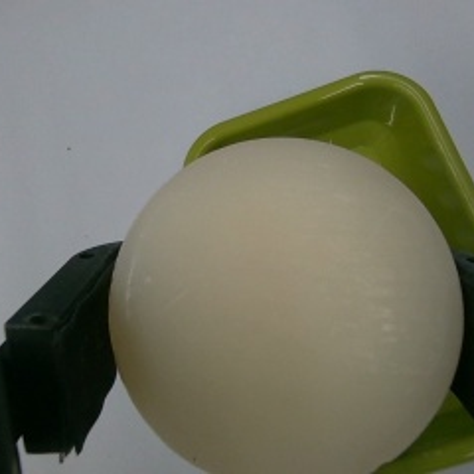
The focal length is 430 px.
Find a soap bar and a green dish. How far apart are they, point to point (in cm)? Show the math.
Soap bar: at (287, 311), depth ≈ 7.1 cm
Green dish: at (368, 113), depth ≈ 16.3 cm
Offset in the image plane ≈ 7.3 cm
Depth offset = 16.3 − 7.1 = 9.2 cm
Distance = √(offset in the image plane² + depth offset²) = √(7.3² + 9.2²) = 11.7 cm
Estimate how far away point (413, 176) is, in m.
0.159
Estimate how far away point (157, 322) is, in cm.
7.5
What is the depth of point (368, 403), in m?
0.070
